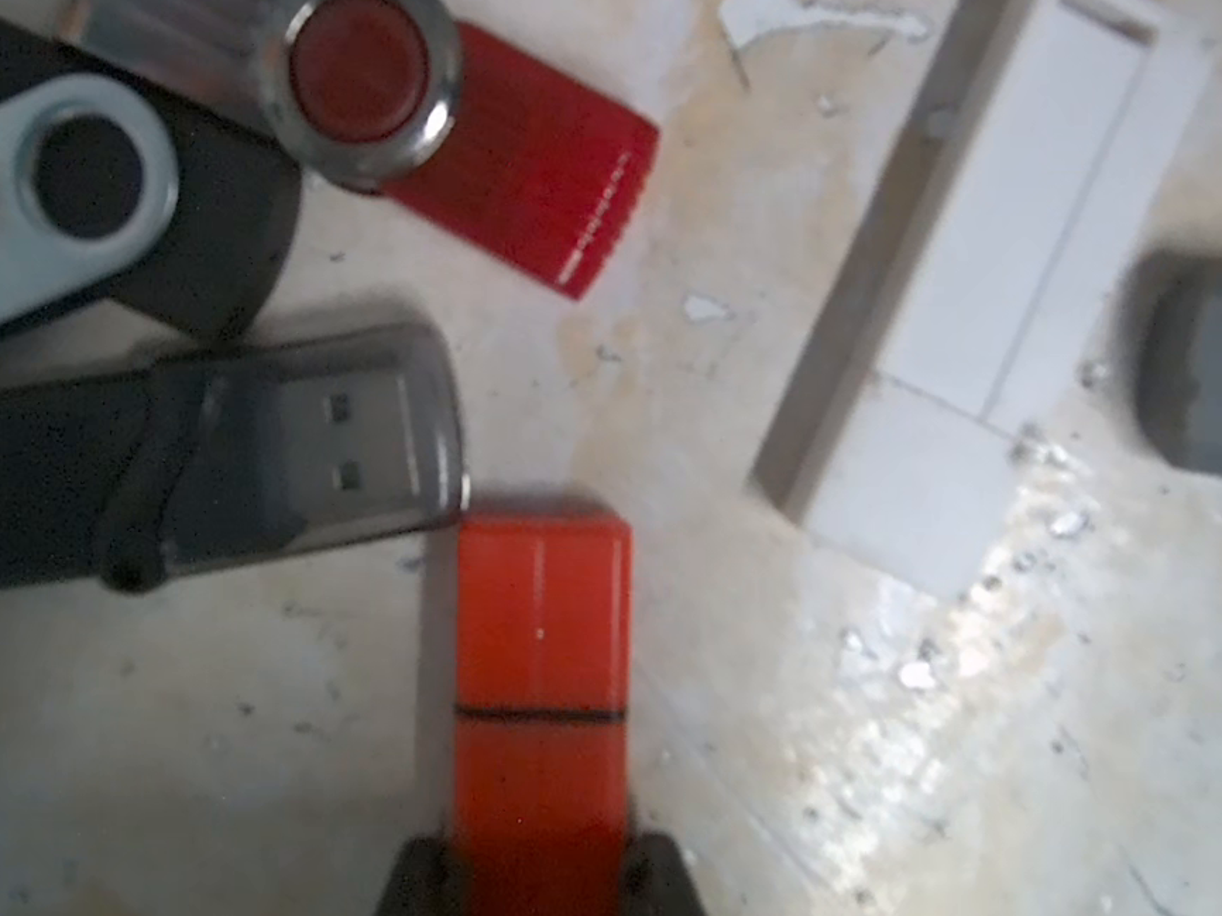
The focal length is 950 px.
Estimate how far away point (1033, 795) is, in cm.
9.2
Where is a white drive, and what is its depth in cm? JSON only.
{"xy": [987, 273], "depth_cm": 8.8}
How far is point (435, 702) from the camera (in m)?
0.091
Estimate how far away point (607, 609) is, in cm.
8.6
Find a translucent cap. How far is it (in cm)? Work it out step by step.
Position in the image: (182, 463)
Endpoints: (182, 469), (457, 417)
Span in the image = √((457 - 182)² + (469 - 417)²) = 280 px
Real span ≈ 2.4 cm
Depth = focal length × real span / span in the image = 950 × 2.4 / 280 = 8.1 cm
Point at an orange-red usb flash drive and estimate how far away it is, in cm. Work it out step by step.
Position in the image: (542, 654)
Endpoints: (452, 818), (628, 819)
Span in the image = √((628 - 452)² + (819 - 818)²) = 176 px
Real span ≈ 1.6 cm
Depth = focal length × real span / span in the image = 950 × 1.6 / 176 = 8.6 cm
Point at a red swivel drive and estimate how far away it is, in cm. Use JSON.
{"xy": [486, 153], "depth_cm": 8.1}
